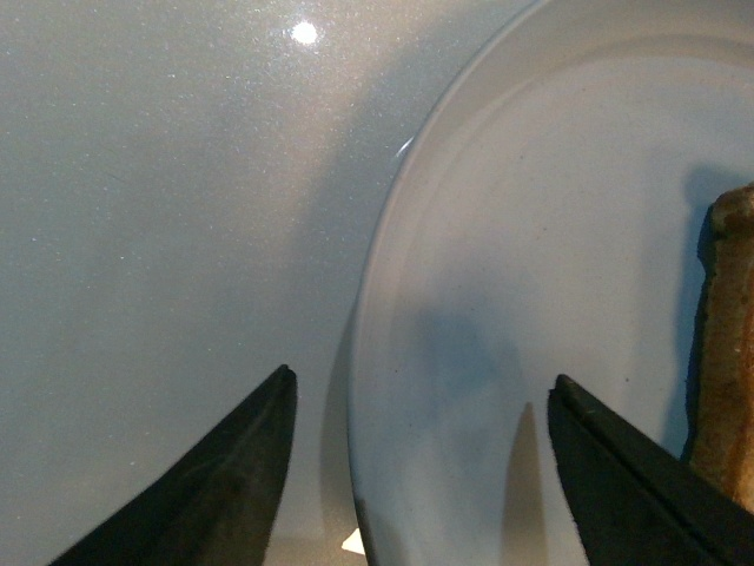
direction to move the bread at (723,442) to reach the plate at (533,256), left or right: left
In this shot, the vertical image direction of the bread at (723,442) with respect to the plate at (533,256) is down.
